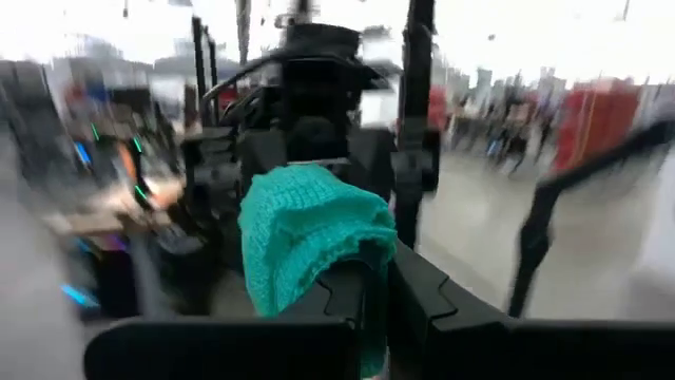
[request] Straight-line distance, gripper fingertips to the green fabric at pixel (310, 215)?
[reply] Close to 2.6 cm.
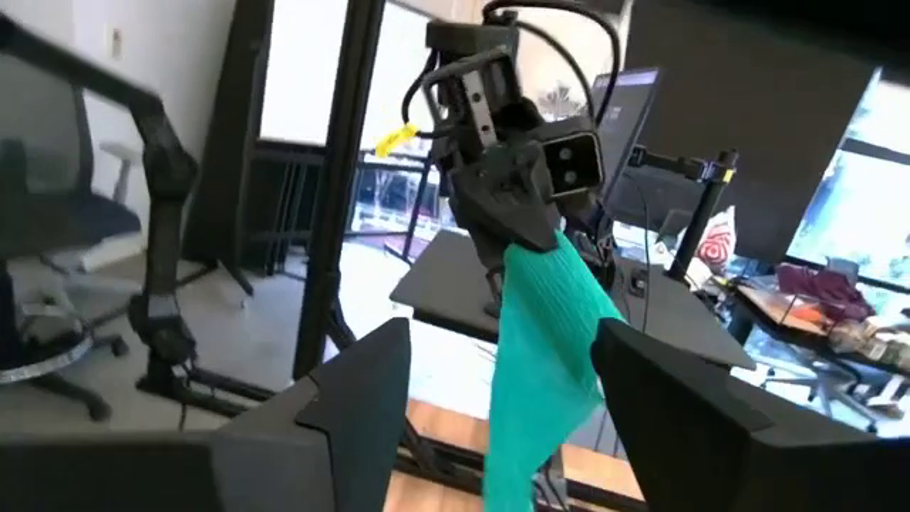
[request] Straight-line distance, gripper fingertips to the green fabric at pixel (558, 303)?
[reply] Close to 10.3 cm.
